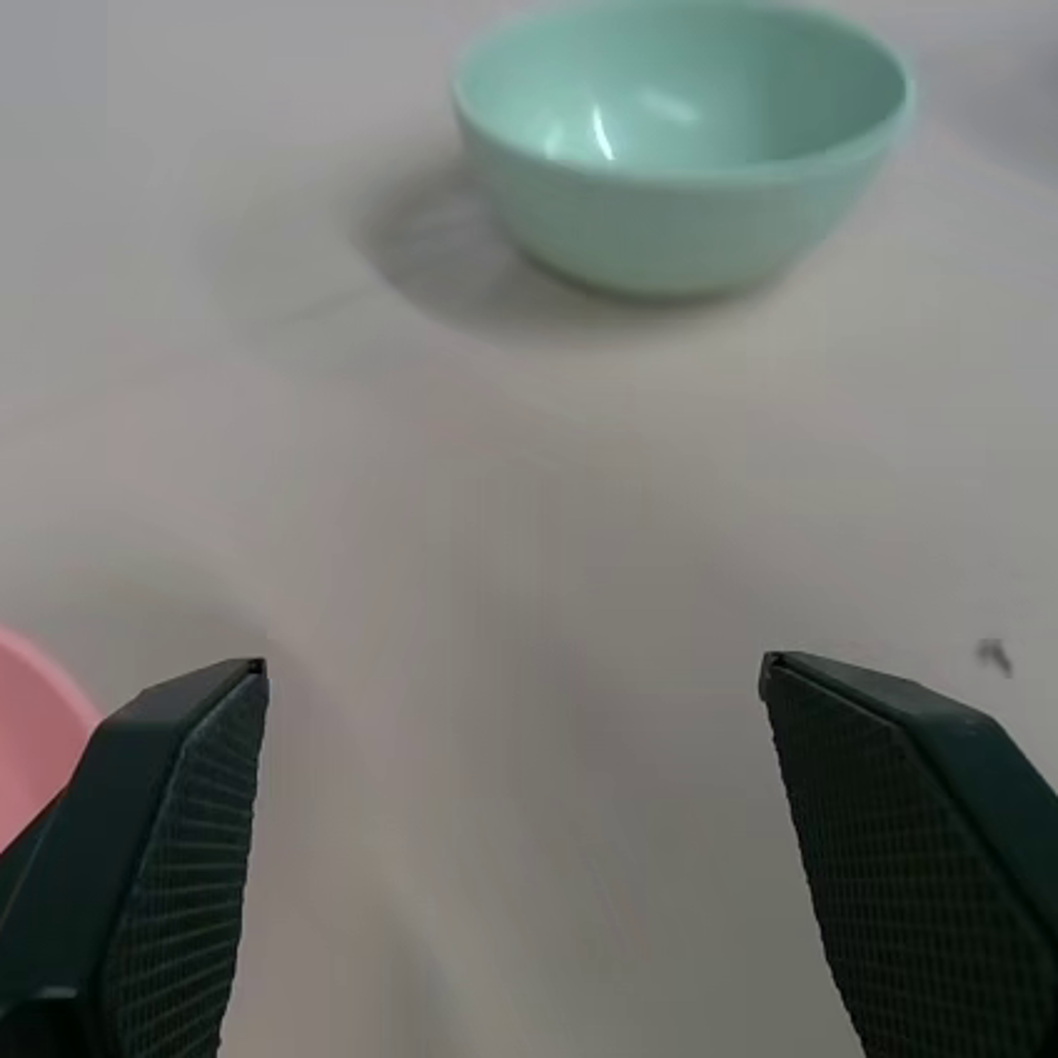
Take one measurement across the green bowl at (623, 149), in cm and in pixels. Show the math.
Physical size ~ 11.6 cm
Edges: (467, 149), (889, 149)
Apparent size = 889 - 467 = 422 px
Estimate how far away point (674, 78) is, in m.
0.335
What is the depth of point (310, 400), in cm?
28.5
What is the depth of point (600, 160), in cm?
34.3
